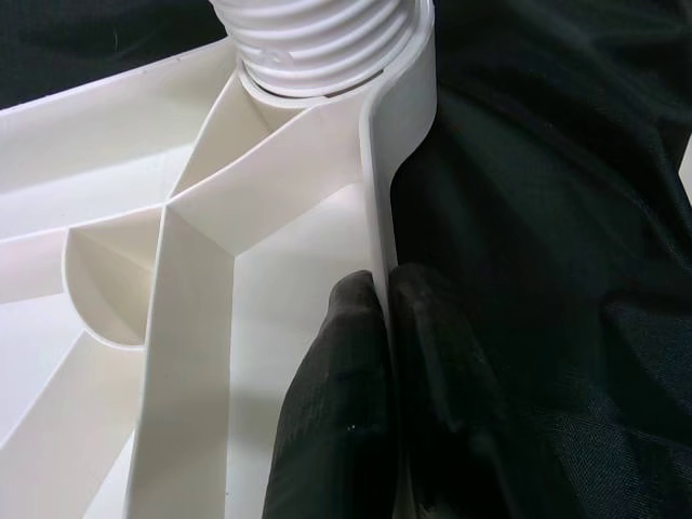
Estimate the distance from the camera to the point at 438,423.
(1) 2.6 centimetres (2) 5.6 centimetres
2
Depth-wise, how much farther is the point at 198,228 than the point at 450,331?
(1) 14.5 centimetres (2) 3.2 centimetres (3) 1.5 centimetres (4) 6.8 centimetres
4
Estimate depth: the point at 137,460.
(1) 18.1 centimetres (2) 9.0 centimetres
2
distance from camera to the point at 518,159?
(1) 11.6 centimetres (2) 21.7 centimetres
1
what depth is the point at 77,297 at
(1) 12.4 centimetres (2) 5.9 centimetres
1
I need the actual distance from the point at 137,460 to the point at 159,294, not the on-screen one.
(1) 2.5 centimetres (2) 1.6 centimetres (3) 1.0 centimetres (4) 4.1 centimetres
4
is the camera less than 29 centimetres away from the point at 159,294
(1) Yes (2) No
1
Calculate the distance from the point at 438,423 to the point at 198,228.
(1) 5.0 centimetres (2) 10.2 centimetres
2
